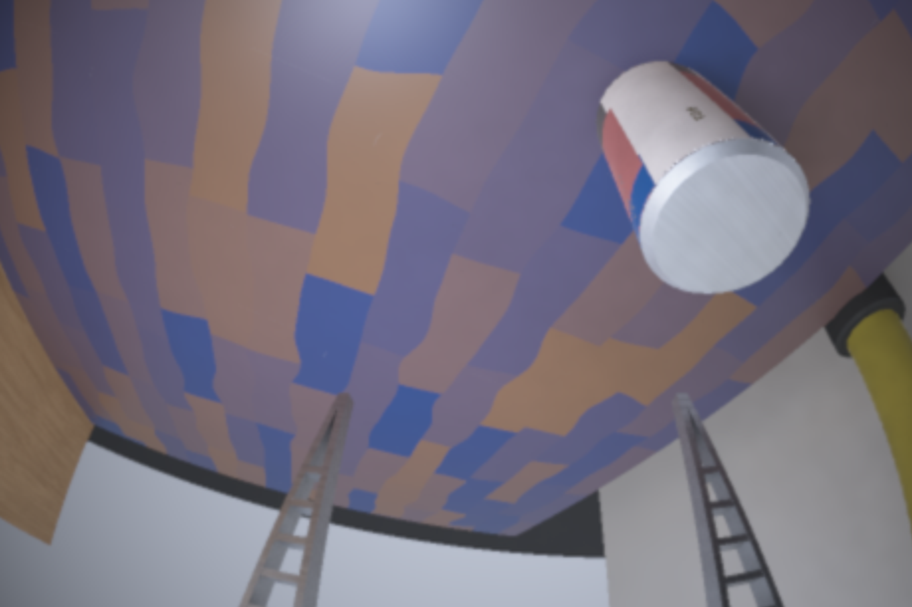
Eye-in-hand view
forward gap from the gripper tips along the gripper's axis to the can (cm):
5.4
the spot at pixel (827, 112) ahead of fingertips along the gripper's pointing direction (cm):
16.5
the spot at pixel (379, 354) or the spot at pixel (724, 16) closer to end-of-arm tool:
spot at pixel (724, 16)
